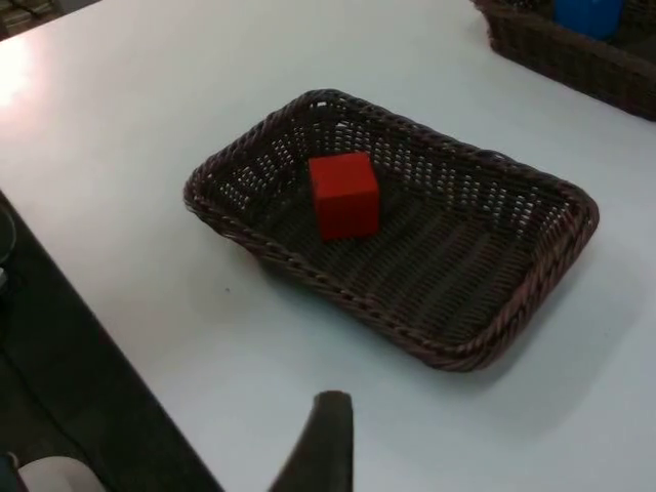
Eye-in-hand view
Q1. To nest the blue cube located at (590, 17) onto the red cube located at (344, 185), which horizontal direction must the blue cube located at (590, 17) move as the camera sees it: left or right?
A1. Left.

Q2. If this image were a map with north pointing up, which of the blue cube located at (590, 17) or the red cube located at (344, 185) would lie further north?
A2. The blue cube.

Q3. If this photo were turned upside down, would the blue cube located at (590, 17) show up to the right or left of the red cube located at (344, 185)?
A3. Left.

